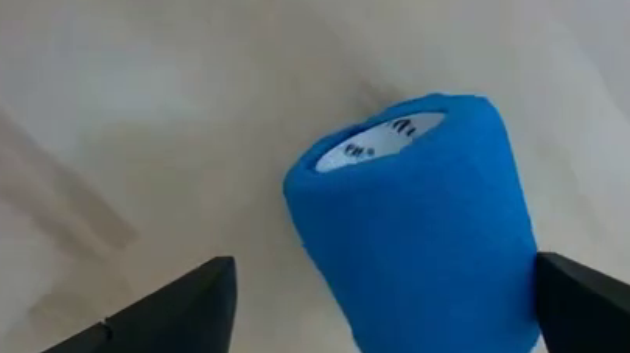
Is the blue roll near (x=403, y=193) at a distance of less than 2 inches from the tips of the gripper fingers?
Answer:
yes
